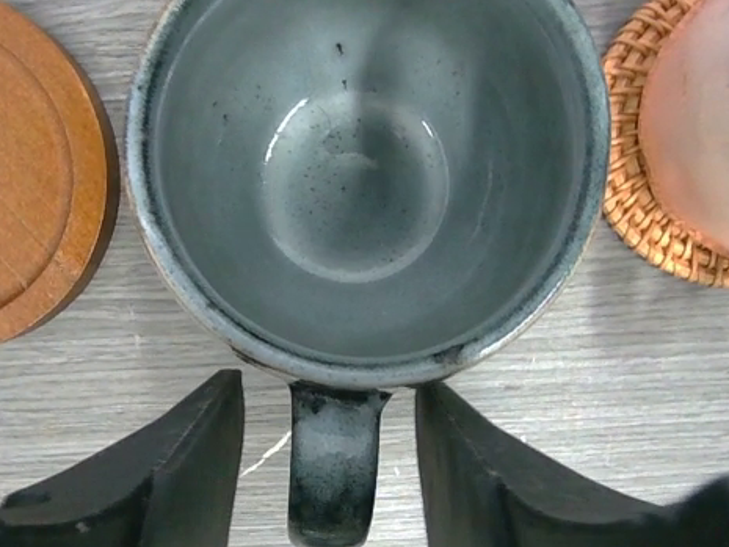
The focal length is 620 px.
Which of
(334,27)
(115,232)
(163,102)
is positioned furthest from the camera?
(115,232)

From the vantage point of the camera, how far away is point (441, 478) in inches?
4.25

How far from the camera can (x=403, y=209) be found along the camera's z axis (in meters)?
0.141

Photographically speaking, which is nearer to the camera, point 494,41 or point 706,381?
point 494,41

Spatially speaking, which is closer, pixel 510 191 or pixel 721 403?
pixel 510 191

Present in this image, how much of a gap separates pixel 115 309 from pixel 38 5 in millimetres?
95

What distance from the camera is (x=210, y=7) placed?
104 mm

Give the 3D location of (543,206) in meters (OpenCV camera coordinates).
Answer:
(0.033, -0.012, 0.115)

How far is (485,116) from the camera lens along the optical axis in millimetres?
128

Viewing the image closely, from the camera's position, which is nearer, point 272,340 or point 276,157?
point 272,340

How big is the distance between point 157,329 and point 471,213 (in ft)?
0.363

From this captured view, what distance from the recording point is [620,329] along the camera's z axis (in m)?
0.201

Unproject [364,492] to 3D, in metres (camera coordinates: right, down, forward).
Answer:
(0.000, 0.043, 0.118)

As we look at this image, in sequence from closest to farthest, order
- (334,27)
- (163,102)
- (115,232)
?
(163,102) < (334,27) < (115,232)

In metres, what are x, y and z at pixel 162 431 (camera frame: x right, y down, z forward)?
(-0.034, 0.026, 0.100)

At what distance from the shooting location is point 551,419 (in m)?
0.201

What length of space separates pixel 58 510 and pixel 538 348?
0.163 m

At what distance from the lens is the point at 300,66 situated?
12.8 centimetres

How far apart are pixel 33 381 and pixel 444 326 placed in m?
0.145

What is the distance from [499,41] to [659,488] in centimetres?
16.2

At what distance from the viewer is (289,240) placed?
5.45 inches

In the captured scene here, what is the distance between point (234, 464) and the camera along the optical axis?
0.132 meters

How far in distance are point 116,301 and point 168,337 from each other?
20mm
